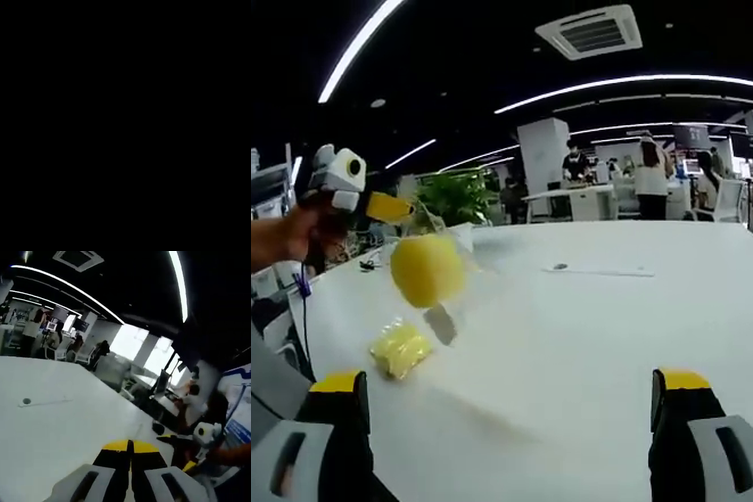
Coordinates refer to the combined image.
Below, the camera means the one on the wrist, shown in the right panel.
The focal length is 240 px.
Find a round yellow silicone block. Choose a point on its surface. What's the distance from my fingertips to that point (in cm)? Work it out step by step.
Where the fingertips would meet: pixel (530, 367), depth ≈ 12.8 cm
Round yellow silicone block: pixel (428, 269), depth ≈ 21.2 cm
Ahead = object depth - fingertip depth = 21.2 - 12.8 = 8.4 cm
Right of the fingertips ≈ -8.7 cm
Down from the fingertips ≈ -5.6 cm
Distance = √(ahead² + right² + down²) = √(8.4² + (-8.7)² + (-5.6)²) = 13.3 cm
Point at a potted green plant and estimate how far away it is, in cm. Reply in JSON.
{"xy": [452, 197], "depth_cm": 80.1}
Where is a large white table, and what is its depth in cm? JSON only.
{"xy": [645, 342], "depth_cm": 29.7}
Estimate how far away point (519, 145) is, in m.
5.367
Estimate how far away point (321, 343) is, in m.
0.452
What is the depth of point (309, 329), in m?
0.534
